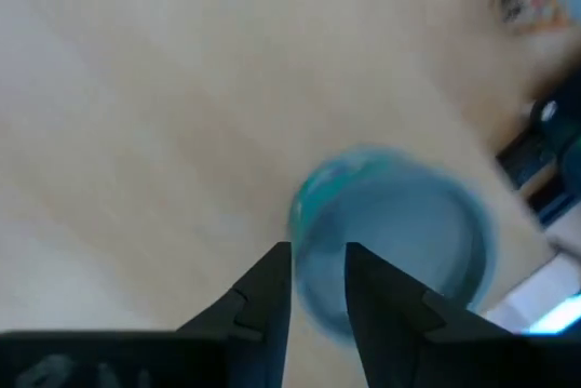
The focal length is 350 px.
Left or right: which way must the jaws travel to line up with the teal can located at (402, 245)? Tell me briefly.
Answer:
Hmm, right.
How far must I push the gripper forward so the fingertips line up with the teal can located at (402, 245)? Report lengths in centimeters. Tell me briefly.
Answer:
About 2.5cm.
